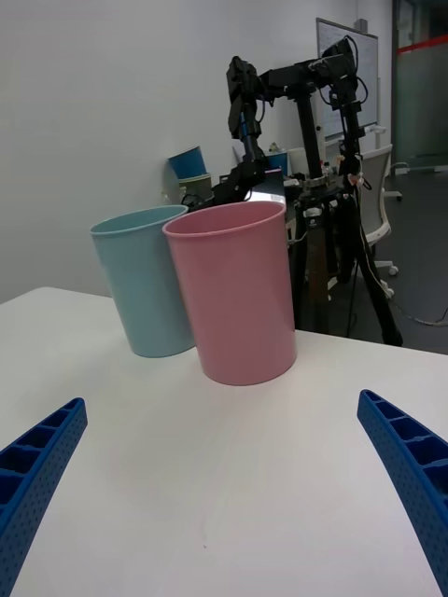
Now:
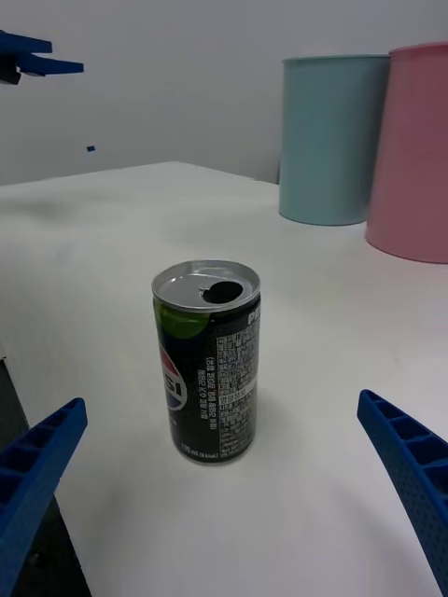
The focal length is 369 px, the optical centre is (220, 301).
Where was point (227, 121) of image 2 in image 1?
[95, 219]
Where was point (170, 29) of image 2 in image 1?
[14, 154]
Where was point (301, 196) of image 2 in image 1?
[139, 336]
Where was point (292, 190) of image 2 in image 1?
[132, 332]
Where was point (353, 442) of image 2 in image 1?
out of view
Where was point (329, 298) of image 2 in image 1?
[158, 463]
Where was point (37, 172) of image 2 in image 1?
out of view
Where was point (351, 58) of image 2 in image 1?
[138, 230]
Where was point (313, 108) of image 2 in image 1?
[122, 269]
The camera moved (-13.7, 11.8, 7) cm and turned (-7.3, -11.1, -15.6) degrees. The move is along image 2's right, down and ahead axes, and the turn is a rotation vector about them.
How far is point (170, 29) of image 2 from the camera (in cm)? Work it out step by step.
Match in image 1: (14, 154)
Lens distortion: too large to triangulate
Depth by eye ≈ 141.1 cm
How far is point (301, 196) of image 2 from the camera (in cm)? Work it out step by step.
Match in image 1: (139, 336)
Lens distortion: small
Without the rotation = (139, 336) rotated by (7.3, 11.1, 15.6) degrees = (211, 276)
Shift in x = 211 - 301 = -90 px
Pixels from centre = 211 - 220 = -9 px
Depth = (focal length · move right - pixels from centre · move ahead) / shift = (369 · (-13.7) - (-9) · 7) / (-90) = (-5055.3 - (-63)) / (-90) = -4992.3 / (-90) = 55.5 cm
